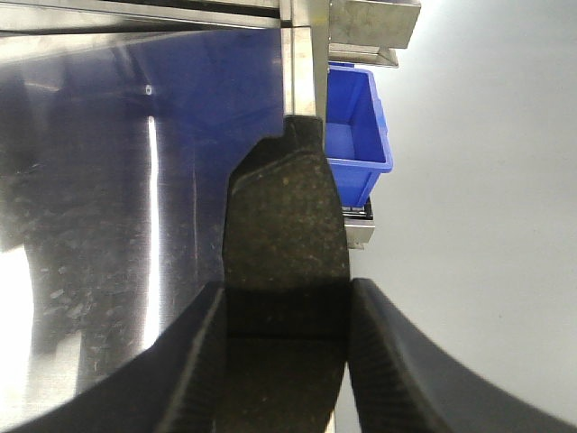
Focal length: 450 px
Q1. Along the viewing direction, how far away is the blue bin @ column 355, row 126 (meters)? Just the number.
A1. 1.38

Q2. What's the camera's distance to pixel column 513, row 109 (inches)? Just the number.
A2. 68

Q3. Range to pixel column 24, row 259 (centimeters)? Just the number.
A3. 37

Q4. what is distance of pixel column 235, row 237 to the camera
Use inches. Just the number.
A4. 5

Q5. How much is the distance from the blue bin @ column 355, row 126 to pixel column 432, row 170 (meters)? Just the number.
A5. 0.34

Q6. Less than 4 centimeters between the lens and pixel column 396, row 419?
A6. No

